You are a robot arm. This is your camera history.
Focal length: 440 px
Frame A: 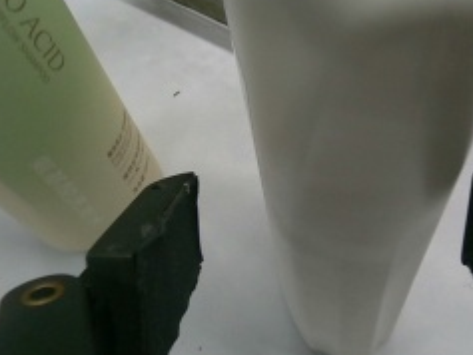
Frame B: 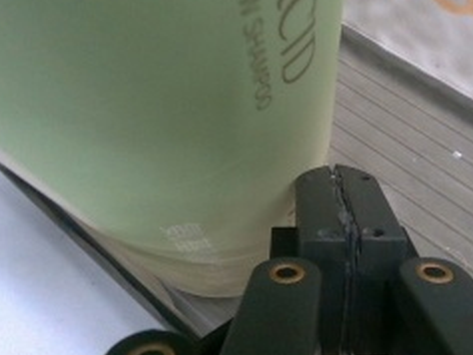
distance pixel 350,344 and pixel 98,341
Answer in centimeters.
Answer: roughly 11.8 centimeters
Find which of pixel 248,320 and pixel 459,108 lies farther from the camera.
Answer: pixel 459,108
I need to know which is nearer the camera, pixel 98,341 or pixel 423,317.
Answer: pixel 423,317
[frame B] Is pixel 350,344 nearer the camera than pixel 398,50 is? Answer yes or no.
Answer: yes
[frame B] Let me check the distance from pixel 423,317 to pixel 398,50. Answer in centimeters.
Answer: roughly 17.1 centimeters
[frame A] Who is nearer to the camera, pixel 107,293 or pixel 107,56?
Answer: pixel 107,293
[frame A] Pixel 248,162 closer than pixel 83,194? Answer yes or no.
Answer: no
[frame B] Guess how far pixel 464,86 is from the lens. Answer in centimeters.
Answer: roughly 18.7 centimeters
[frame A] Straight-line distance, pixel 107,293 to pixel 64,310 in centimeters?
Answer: roughly 0.7 centimeters
